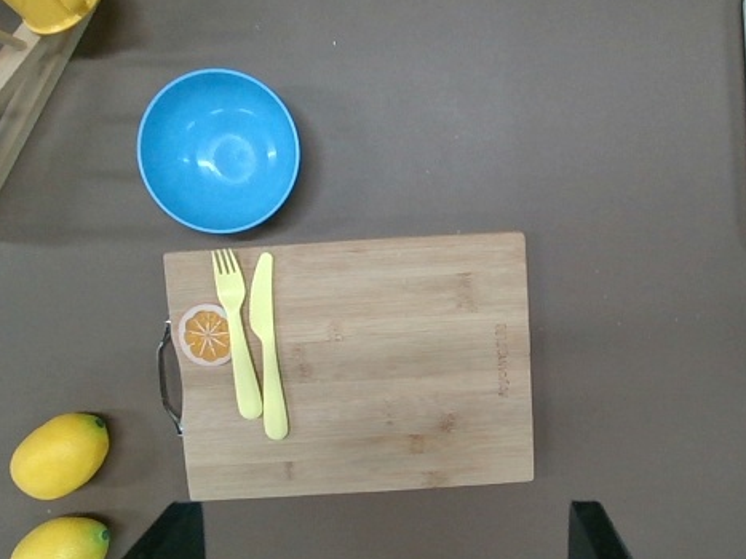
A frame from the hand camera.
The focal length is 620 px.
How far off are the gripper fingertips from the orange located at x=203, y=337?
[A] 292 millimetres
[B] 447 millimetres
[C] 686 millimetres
[B]
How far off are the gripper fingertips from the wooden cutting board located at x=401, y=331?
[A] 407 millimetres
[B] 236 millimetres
[A]
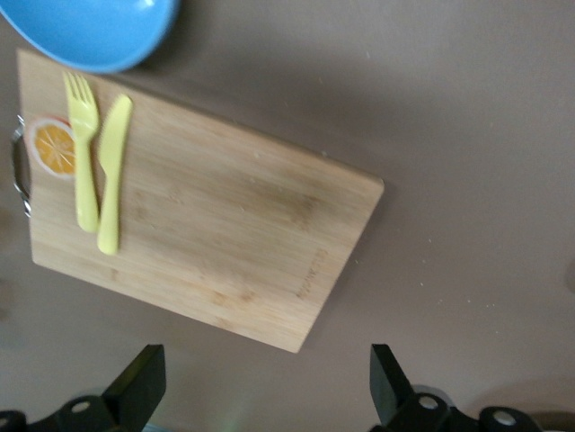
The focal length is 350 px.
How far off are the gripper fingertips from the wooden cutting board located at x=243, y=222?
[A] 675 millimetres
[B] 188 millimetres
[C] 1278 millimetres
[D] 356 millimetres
[B]
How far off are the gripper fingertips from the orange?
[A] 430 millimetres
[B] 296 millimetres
[B]
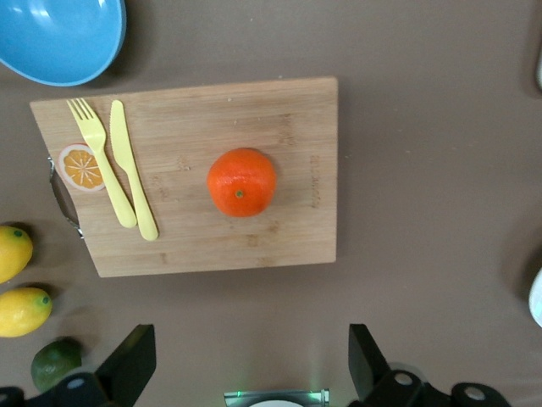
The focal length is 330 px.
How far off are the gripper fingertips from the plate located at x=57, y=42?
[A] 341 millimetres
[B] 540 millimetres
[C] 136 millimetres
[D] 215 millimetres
[A]
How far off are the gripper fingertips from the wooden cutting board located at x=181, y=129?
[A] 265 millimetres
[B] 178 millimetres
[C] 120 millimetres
[A]
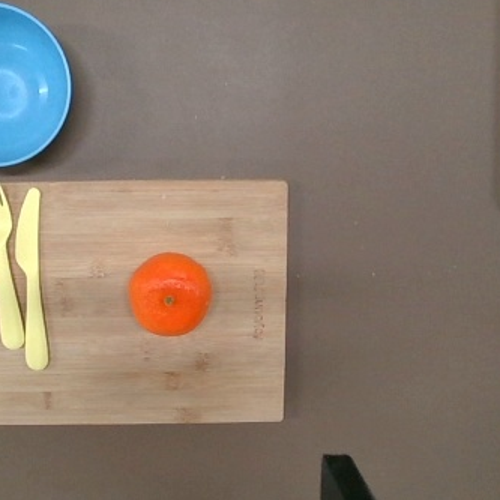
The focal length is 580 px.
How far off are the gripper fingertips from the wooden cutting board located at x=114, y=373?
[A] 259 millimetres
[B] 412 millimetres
[B]
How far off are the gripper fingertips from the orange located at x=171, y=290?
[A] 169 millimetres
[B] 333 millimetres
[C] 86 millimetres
[B]
